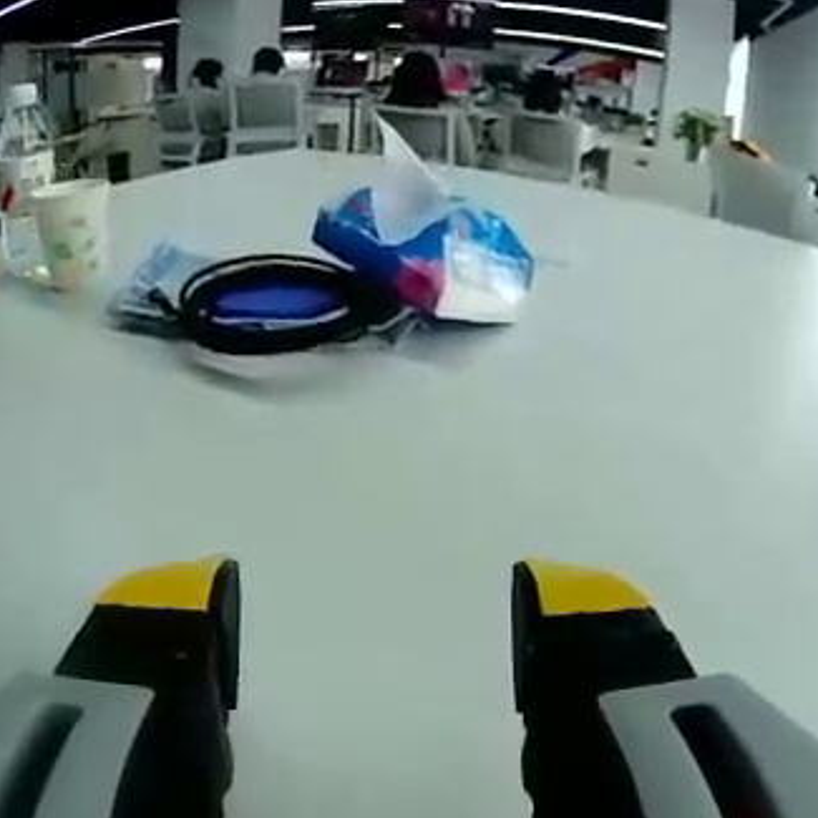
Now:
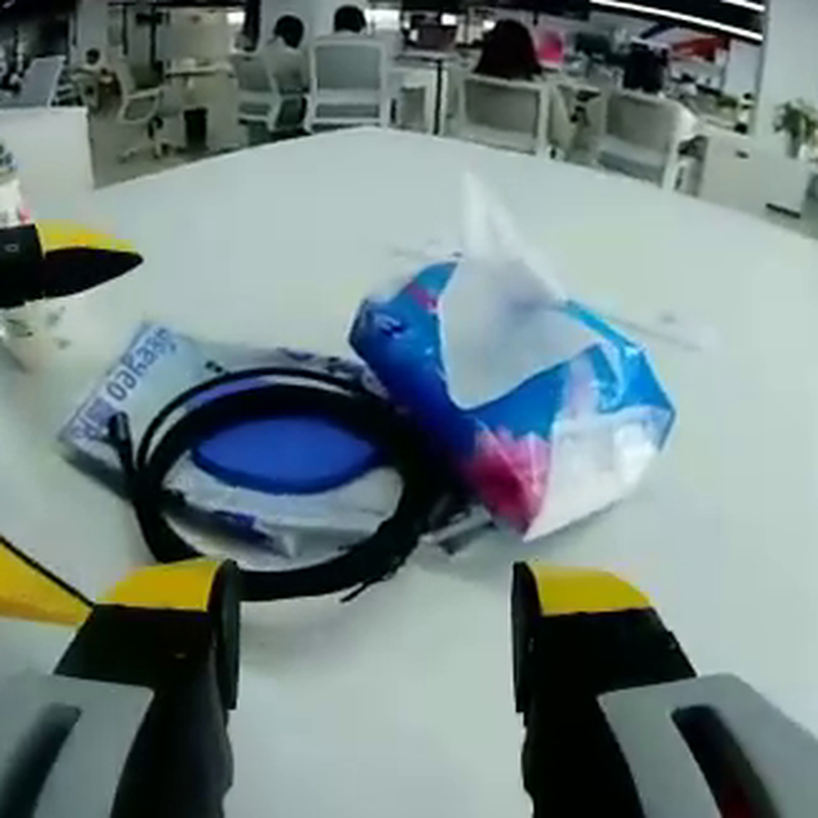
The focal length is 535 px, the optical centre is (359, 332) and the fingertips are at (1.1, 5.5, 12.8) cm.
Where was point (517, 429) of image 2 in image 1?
[424, 256]
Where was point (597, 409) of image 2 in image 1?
[472, 240]
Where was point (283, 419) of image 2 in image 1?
[269, 285]
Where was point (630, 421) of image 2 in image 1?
[500, 263]
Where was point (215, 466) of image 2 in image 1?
[229, 309]
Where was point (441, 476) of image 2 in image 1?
[380, 298]
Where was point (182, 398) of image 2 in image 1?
[200, 275]
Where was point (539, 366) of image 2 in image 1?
[433, 219]
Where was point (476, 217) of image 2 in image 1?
[390, 152]
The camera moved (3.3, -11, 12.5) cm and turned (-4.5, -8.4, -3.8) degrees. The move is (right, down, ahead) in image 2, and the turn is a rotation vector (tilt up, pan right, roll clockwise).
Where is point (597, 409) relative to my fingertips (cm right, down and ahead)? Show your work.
Same point in image 1: (472, 240)
Lens distortion: large, but it mostly cancels out here
Corrected for the turn = (472, 240) rotated by (4.5, 8.4, 3.8) degrees = (568, 202)
Disparity in y = 202 - 409 = -207 px
Pixels from centre = 202 - 332 = -130 px
Depth = (focal length * move down - pixels from centre * move ahead) / disparity = (535 * (-11) - (-130) * 12.5) / (-207) = (-5885 - (-1625)) / (-207) = -4260 / (-207) = 20.6 cm
Right of the camera ≈ 10.0 cm
Down from the camera ≈ 3.2 cm
From the fingertips = (right, down, depth) - fingertips = (10.0, 3.2, 20.6) - (1.1, 5.5, 12.8) = (8.9, -2.3, 7.8) cm
Between the fingers? no
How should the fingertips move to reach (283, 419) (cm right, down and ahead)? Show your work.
Same point in image 1: (269, 285)
Lens distortion: small
Corrected for the turn = (269, 285) rotated by (4.5, 8.4, 3.8) degrees = (352, 240)
Disparity in y = 240 - 419 = -179 px
Pixels from centre = 240 - 332 = -92 px
Depth = (focal length * move down - pixels from centre * move ahead) / disparity = (535 * (-11) - (-92) * 12.5) / (-179) = (-5885 - (-1150)) / (-179) = -4735 / (-179) = 26.5 cm
Right of the camera = (x - centre x) * depth / focal length = (283 - 359) * 26.5 / 535 = -3.8 cm
Down from the camera = (y - centre y) * depth / focal length = (419 - 332) * 26.5 / 535 = 4.3 cm
From the fingertips = (right, down, depth) - fingertips = (-3.8, 4.3, 26.5) - (1.1, 5.5, 12.8) = (-4.9, -1.2, 13.7) cm
Between the fingers? no
